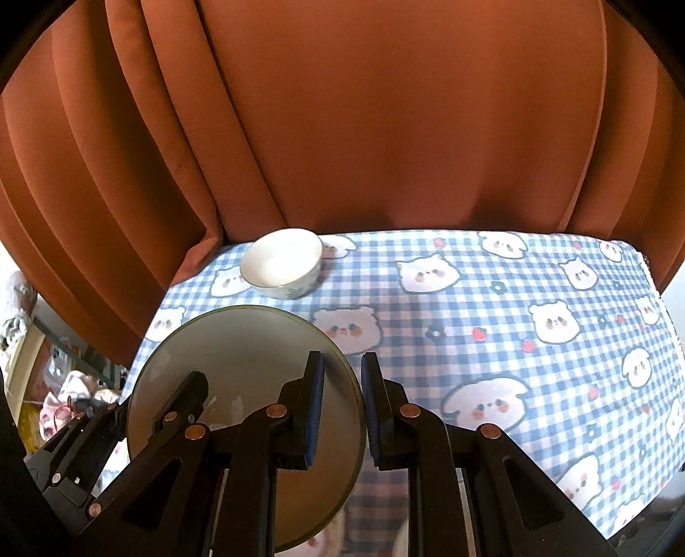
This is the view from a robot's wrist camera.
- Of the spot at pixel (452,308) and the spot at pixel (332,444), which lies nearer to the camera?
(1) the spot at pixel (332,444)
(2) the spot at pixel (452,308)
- 1
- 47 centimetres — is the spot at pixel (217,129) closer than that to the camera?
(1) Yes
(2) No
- 1
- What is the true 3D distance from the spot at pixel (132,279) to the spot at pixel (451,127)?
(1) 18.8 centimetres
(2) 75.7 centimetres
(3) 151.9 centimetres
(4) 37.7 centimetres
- 2
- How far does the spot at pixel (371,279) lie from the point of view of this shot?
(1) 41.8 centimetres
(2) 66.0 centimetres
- 1
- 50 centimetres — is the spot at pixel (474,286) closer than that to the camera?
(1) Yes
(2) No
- 1
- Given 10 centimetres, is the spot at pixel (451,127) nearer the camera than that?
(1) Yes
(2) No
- 2
